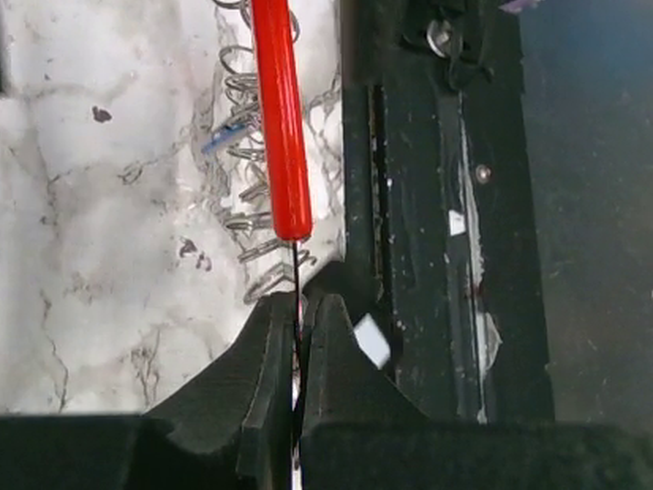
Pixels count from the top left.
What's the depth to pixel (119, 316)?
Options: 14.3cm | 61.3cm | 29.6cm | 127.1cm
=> 29.6cm
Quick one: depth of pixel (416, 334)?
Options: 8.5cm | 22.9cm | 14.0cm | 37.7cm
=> 37.7cm
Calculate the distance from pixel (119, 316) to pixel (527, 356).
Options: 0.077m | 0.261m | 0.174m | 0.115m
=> 0.261m
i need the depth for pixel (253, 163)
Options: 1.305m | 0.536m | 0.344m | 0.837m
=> 0.344m
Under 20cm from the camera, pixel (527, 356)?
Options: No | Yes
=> No
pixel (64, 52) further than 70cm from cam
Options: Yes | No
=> No
